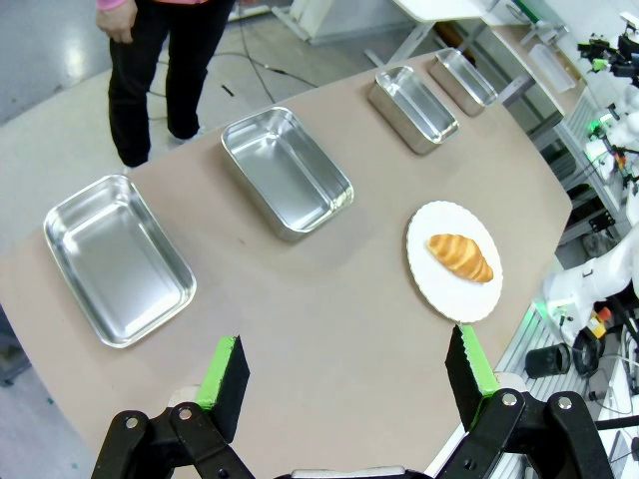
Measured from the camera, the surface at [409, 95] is 723 mm away.
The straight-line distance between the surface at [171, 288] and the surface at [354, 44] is 2301 mm.
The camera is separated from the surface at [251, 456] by 381 mm.
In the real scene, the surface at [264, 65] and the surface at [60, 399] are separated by 1906 mm, point to point.
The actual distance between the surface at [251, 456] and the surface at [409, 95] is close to 728 mm.
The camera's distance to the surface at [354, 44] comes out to 2186 mm.
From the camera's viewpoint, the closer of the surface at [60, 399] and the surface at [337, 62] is the surface at [60, 399].
